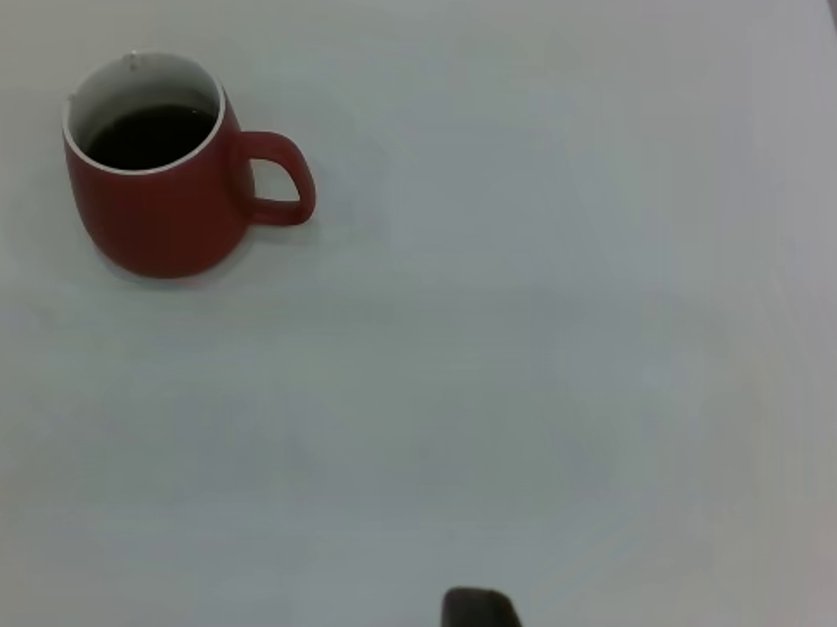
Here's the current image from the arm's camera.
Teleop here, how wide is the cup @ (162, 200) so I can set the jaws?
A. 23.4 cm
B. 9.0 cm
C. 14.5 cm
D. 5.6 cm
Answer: B
